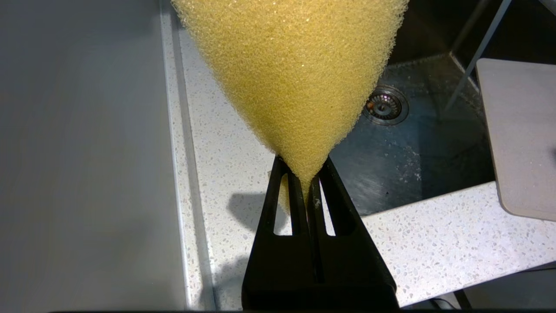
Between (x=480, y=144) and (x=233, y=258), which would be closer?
(x=233, y=258)

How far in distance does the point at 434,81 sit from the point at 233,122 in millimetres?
566

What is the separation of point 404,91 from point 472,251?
19.05 inches

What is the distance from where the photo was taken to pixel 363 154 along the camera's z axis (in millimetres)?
612

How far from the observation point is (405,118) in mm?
652

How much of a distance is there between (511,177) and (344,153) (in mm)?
309

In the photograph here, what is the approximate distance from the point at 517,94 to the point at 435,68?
352 millimetres

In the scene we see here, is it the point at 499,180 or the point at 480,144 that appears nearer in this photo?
the point at 499,180

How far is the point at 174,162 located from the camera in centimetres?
32.0

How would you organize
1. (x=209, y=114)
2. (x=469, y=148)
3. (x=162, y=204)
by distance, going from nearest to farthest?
(x=162, y=204) < (x=209, y=114) < (x=469, y=148)

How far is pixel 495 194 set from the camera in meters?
0.34

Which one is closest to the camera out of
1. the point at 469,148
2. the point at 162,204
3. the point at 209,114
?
the point at 162,204

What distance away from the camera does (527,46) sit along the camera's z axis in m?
0.52

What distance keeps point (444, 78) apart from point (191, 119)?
639 mm

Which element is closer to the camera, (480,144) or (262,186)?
(262,186)

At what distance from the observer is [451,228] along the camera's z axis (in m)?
0.32

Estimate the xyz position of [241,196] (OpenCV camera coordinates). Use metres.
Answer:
(-0.046, 0.044, 0.345)

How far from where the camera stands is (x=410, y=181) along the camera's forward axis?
578 mm

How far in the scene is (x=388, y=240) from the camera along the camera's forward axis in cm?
31.8

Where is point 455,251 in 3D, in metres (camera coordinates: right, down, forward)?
(0.195, 0.101, 0.310)

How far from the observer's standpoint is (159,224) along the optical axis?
0.823 ft

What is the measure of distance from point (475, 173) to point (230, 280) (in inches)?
21.67

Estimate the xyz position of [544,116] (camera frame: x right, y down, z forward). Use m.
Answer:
(0.365, -0.062, 0.386)
